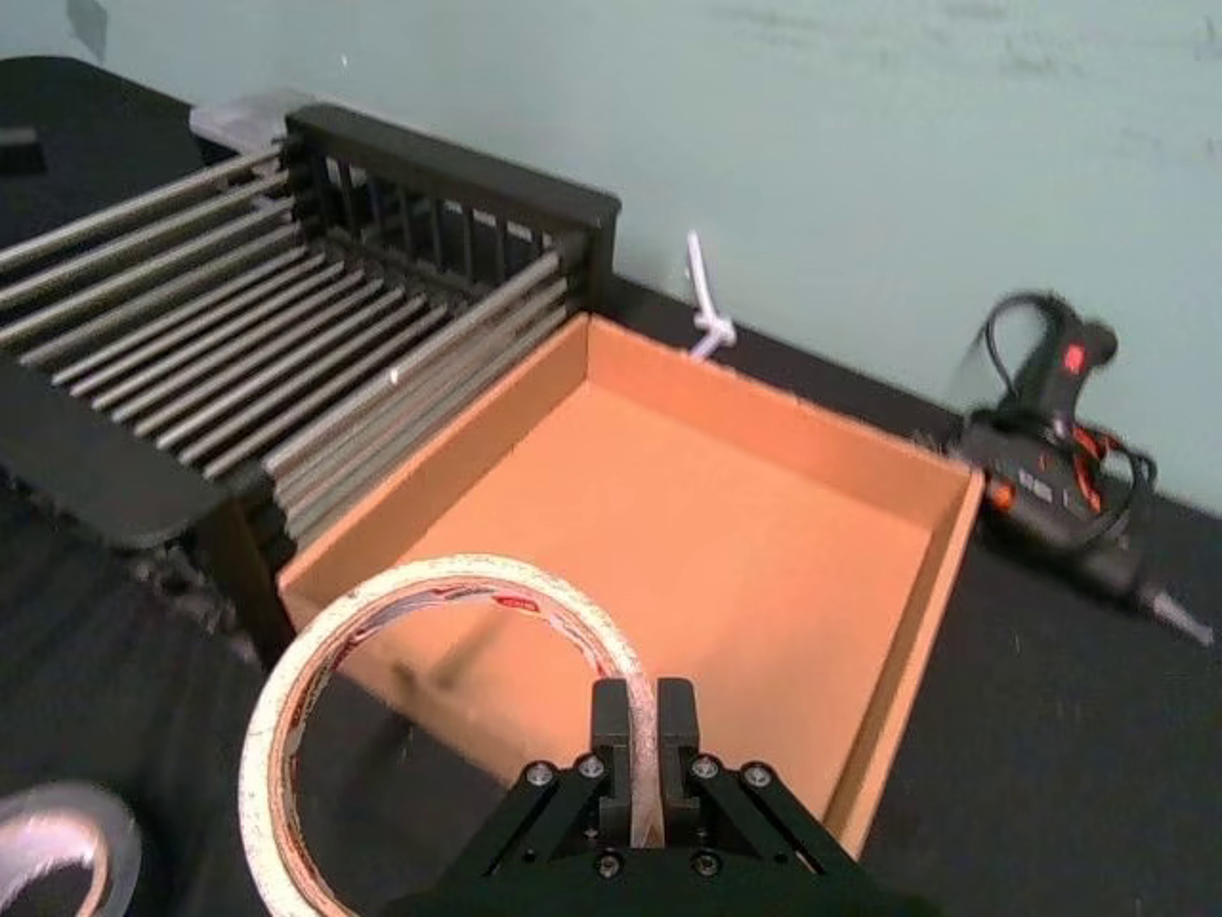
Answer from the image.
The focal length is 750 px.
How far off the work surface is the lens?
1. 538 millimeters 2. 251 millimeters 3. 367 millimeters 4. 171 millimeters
2.
